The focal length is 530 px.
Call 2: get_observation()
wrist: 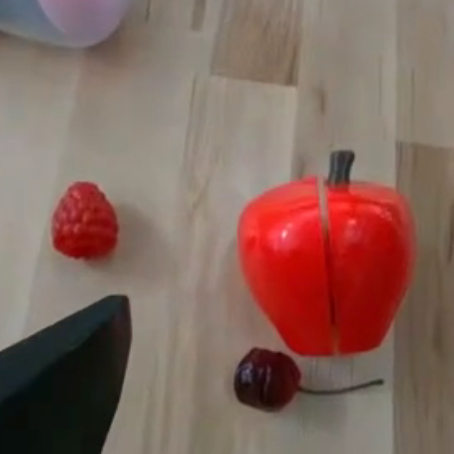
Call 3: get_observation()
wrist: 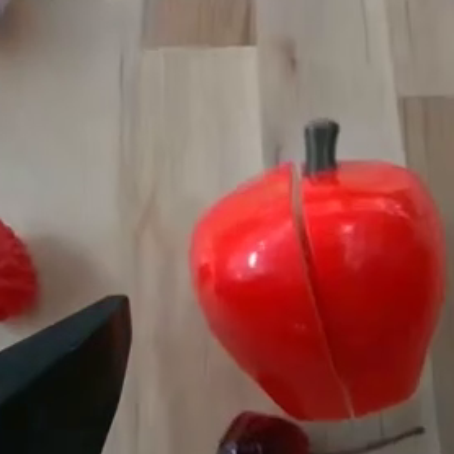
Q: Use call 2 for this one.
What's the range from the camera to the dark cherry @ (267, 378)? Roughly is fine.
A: 0.17 meters
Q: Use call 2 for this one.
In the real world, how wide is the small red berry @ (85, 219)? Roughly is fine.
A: 0.02 meters
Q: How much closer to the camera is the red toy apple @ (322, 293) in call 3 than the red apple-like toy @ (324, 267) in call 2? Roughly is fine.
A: 0.05 meters
